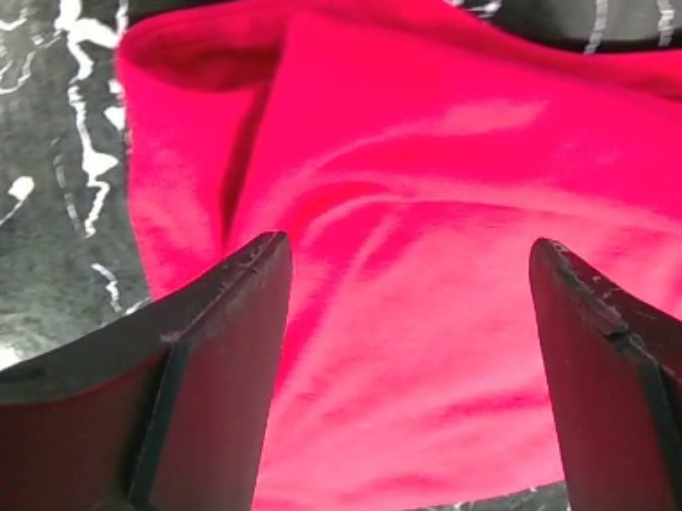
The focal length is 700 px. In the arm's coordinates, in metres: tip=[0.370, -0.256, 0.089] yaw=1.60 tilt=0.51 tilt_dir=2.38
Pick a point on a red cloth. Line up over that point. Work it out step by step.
Red cloth: at (351, 116)
Going straight down, the gripper lands at: (351, 155)
Gap right in the picture ≈ 0.000 m
Gap up in the picture ≈ 0.011 m
Picture right, in the arm's axes = (cos(yaw), sin(yaw)) = (cos(1.60), sin(1.60)) = (-0.029, 1.000)
Picture up, in the arm's axes = (-sin(yaw), cos(yaw)) = (-1.000, -0.029)
Move = gap right * picture right + gap up * picture up = 0.000 * (-0.029, 1.000) + 0.011 * (-1.000, -0.029) = (-0.011, 0.000) m
Goal = tip + move = (0.370, -0.256) + (-0.011, 0.000) = (0.359, -0.256) m
Distance to move = sqrt((-0.011)^2 + 0.000^2) = 0.011 m
Already lined up (within 0.02 m)? 0.011 < 0.02, so yes
